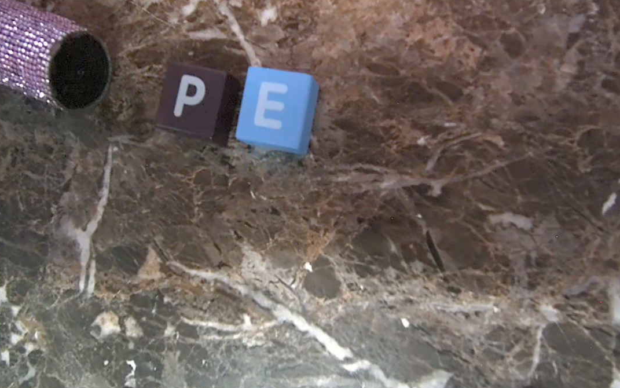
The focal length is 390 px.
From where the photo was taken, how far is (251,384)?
0.578 ft

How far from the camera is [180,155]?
19.2 cm

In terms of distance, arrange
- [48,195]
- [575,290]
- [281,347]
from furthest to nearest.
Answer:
1. [48,195]
2. [281,347]
3. [575,290]

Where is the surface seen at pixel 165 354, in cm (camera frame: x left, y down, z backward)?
(6.8, 7.1, -18.7)

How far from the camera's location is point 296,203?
177mm

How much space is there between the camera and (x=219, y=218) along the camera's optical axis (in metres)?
0.185

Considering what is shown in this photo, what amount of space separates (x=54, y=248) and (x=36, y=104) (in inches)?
2.89

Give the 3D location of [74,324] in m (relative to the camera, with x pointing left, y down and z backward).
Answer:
(0.117, 0.061, -0.199)

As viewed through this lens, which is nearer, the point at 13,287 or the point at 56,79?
the point at 56,79

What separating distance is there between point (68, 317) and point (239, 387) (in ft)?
0.313

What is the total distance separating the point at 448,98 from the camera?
164 millimetres

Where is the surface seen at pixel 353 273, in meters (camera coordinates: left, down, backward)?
(-0.019, 0.032, -0.169)

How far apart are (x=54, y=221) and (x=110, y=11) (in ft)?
0.348

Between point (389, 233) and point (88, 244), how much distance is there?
0.150 metres

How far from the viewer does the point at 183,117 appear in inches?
6.93

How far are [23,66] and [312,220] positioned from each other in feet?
0.465

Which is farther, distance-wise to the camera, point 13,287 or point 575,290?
point 13,287

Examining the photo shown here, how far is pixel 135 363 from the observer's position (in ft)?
0.623

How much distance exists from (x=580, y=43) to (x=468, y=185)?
0.226ft

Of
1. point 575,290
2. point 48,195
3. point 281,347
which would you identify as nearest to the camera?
point 575,290

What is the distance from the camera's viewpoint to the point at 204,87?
0.175m

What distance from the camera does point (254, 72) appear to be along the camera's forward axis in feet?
0.557

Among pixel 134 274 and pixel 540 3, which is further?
pixel 134 274
